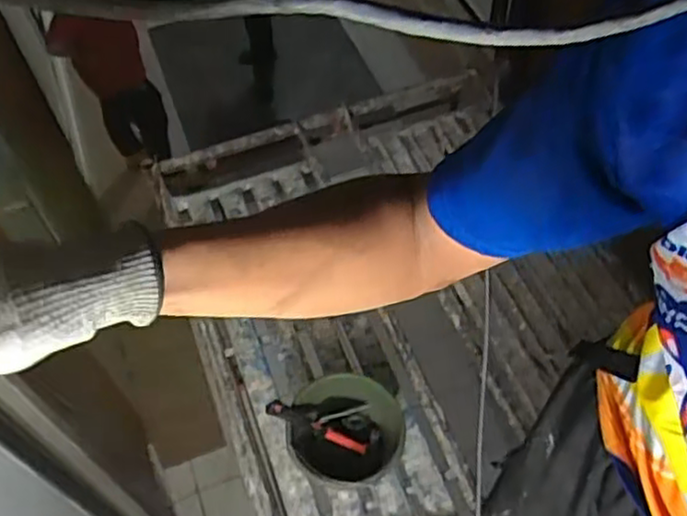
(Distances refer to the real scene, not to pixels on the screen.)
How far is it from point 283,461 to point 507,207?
1.31 metres

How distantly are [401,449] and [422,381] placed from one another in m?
0.16

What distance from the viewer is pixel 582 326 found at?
1842 millimetres

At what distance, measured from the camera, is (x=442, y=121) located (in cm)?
205.9

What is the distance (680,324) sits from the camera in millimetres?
386

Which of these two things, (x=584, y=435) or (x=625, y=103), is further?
(x=584, y=435)

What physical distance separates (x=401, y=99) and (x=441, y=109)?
0.19m

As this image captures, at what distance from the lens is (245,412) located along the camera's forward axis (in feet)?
5.42

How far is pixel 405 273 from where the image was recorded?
0.50 metres

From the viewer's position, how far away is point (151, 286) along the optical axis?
0.37 m

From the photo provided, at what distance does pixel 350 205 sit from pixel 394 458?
3.768 feet

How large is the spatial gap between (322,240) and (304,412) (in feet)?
3.69

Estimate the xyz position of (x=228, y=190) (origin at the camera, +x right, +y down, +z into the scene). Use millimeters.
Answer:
(-326, -192, 2017)

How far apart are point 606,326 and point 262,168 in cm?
102.6

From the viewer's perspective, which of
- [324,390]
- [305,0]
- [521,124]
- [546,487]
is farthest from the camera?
[324,390]

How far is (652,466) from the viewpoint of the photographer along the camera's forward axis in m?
0.56

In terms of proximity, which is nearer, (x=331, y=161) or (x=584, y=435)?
(x=584, y=435)

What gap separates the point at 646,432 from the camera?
56.5 centimetres

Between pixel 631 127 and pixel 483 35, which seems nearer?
pixel 483 35

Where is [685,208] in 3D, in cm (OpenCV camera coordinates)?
(15.0, -2.2, 31.2)

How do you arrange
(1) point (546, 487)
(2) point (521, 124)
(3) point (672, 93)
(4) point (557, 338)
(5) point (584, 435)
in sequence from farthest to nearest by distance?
1. (4) point (557, 338)
2. (1) point (546, 487)
3. (5) point (584, 435)
4. (2) point (521, 124)
5. (3) point (672, 93)

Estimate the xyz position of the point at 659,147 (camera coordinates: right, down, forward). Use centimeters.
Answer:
(13.5, -4.7, 30.4)

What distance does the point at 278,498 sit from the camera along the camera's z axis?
156.0 cm
